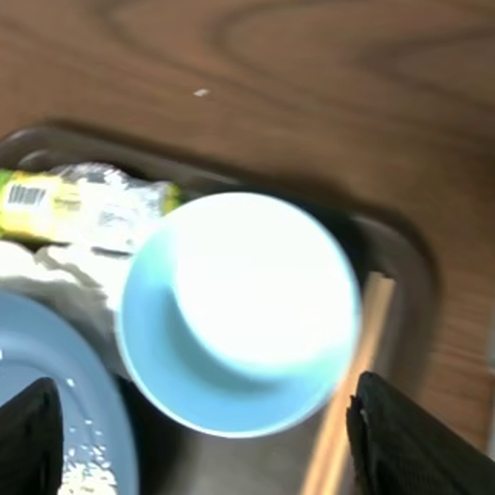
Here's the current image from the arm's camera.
Set the gripper width for the light-blue cup near (241,314): how wide is it? [millimetres] Return JSON.
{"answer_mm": 119}
Please tell me the depth of the light-blue cup near (241,314) as seen from the camera. [millimetres] Return JSON.
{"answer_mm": 288}
